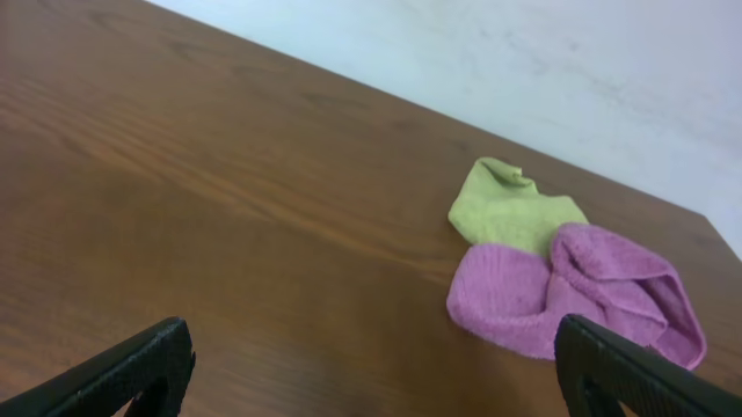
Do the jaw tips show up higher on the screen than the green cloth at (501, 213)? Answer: Nope.
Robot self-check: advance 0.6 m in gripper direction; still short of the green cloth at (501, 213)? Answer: Nope.
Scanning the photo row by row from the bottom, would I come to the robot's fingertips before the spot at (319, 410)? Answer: Nope.
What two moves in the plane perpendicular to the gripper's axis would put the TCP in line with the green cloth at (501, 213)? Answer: It's 0.141 m to the right and 0.103 m down in the gripper's frame.
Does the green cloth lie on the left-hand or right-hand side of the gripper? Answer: Right, no doubt.
